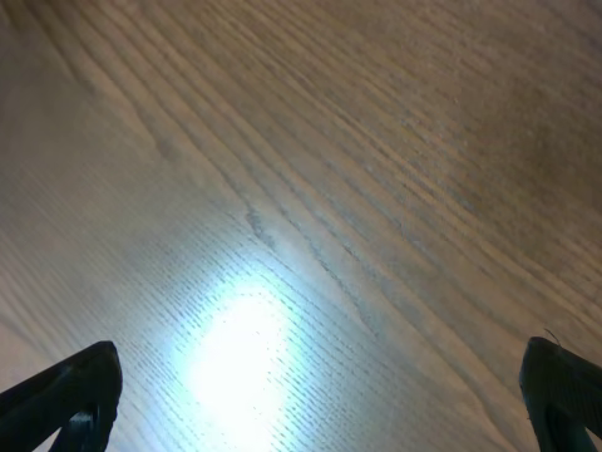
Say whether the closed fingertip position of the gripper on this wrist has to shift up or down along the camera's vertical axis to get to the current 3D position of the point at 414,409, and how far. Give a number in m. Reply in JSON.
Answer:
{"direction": "down", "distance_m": 0.072}

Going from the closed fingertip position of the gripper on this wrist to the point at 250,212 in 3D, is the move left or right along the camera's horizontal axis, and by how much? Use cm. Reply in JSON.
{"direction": "left", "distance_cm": 3.5}

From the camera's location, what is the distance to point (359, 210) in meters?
0.24

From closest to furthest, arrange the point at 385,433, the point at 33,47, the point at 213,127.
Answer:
1. the point at 385,433
2. the point at 213,127
3. the point at 33,47

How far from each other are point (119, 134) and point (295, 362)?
194 mm

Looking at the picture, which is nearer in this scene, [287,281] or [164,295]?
[287,281]

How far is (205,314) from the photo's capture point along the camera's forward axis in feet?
0.89

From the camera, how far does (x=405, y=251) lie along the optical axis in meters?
0.23

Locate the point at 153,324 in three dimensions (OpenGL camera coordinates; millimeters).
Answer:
(-101, -68, -283)

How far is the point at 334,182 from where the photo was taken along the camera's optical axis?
0.24 metres

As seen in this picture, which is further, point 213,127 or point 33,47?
point 33,47

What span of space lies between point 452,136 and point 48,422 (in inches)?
8.37

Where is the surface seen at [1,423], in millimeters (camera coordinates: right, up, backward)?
(-45, -30, -63)

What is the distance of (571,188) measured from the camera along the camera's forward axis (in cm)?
20.4

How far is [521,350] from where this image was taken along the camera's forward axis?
21.4 cm

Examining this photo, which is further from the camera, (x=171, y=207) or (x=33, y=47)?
(x=33, y=47)

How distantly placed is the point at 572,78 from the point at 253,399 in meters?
0.26

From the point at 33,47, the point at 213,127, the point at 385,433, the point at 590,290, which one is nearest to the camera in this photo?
the point at 590,290

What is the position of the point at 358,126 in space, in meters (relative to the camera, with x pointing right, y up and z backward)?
(0.034, 0.058, -0.236)

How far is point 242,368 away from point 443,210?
0.16m

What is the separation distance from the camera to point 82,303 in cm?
30.1

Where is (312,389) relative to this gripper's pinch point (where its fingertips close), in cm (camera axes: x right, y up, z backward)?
(0.4, -6.6, -15.6)

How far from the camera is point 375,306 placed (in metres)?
0.24

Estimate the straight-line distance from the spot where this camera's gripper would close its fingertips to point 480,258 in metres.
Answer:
0.16

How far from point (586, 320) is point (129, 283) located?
28.0 centimetres

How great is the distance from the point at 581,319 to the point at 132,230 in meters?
0.28

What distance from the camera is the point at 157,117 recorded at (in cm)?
27.6
